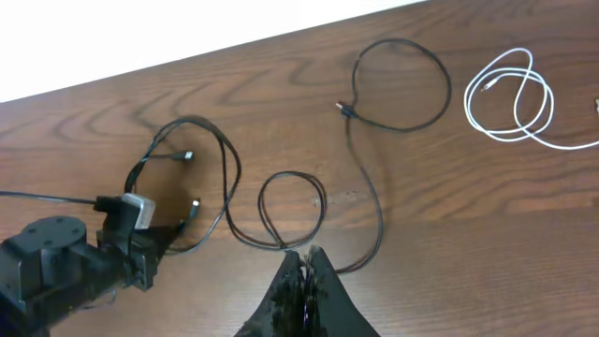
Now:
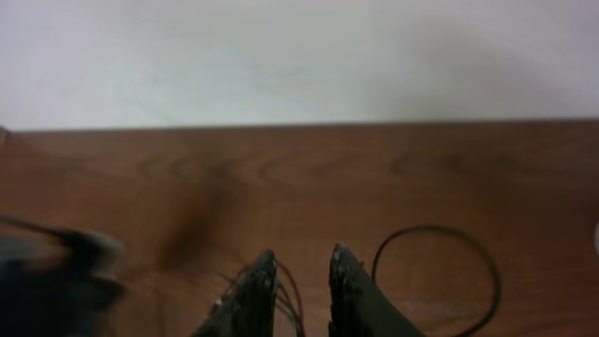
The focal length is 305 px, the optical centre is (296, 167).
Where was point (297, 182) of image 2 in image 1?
[207, 113]
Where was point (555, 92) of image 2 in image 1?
out of view
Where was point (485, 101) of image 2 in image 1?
out of view
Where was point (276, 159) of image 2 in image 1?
[184, 94]
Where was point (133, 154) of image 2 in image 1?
[43, 121]
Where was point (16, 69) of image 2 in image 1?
out of view
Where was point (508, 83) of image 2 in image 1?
out of view
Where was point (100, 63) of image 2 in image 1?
out of view
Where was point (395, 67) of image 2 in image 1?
out of view
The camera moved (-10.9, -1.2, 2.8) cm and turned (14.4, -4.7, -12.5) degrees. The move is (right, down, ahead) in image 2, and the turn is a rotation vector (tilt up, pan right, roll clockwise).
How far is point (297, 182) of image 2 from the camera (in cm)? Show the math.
In image 1: (207, 113)
Lens distortion: small
Corrected for the turn = (207, 113) rotated by (-14.4, 4.7, 12.5) degrees = (240, 175)
Parallax in x = 240 − 297 = -57 px
Pixels from centre = 240 − 296 = -56 px
Depth = (focal length × move right − pixels from centre × move ahead) ÷ parallax = (305 × (-10.9) − (-56) × 2.8) ÷ (-57) = (-3324.5 − (-156.8)) ÷ (-57) = -3167.7 ÷ (-57) = 55.6 cm
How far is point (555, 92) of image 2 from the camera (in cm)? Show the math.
In image 1: out of view, so can't triangulate
Depth by eye ≈ 43.5 cm
